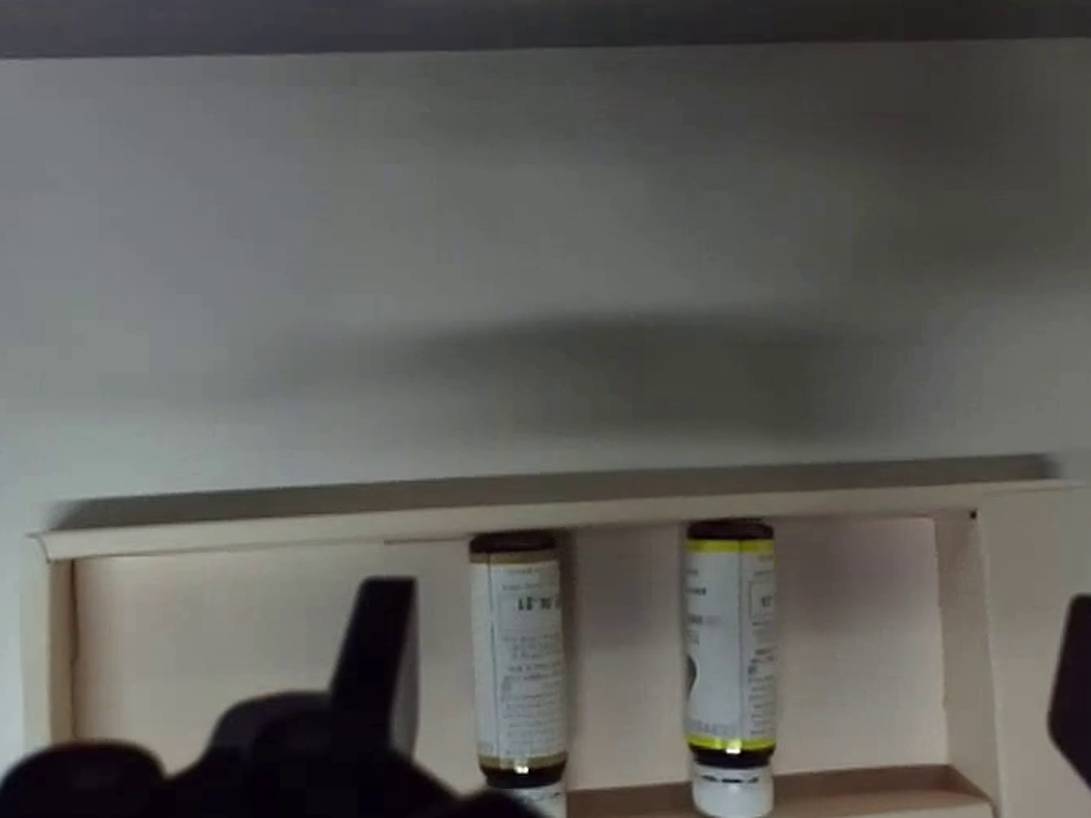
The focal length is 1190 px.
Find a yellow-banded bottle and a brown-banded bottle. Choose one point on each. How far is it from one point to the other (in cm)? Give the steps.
Yellow-banded bottle: pixel (730, 636), depth ≈ 32.0 cm
Brown-banded bottle: pixel (517, 652), depth ≈ 30.8 cm
Offset in the image plane ≈ 5.7 cm
Depth offset = 32.0 - 30.8 = 1.2 cm
Distance = √(offset in the image plane² + depth offset²) = √(5.7² + 1.2²) = 5.8 cm
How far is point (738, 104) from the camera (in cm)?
35.1
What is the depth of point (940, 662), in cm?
35.2
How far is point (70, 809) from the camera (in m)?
0.102
